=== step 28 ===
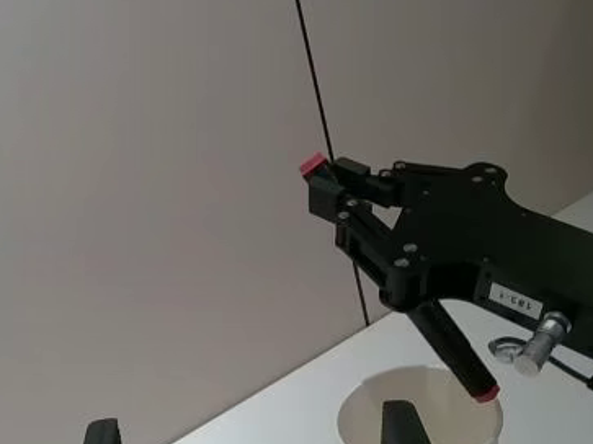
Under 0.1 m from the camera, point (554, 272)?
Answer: no
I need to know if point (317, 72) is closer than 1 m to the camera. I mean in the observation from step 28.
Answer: yes
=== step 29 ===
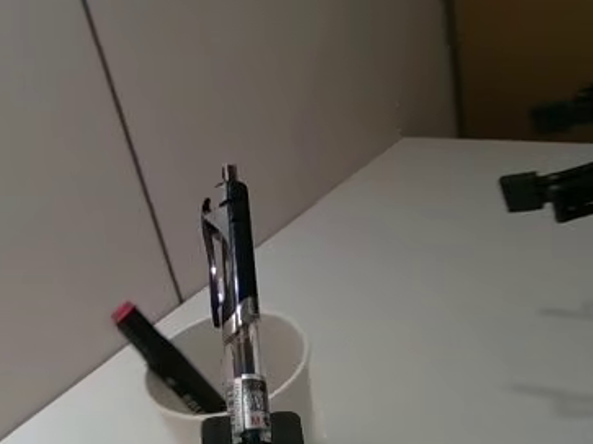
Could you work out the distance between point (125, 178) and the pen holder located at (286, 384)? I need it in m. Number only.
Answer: 0.30
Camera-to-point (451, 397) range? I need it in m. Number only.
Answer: 0.44
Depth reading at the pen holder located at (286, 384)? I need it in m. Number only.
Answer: 0.30
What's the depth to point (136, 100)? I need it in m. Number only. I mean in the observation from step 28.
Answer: 0.47
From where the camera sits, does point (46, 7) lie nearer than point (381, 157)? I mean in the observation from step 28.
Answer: yes
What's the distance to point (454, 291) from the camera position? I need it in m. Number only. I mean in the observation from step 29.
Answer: 0.55
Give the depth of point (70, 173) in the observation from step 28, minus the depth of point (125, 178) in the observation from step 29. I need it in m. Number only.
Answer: -0.09
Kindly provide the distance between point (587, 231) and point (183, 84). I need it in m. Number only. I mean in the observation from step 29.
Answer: 0.39
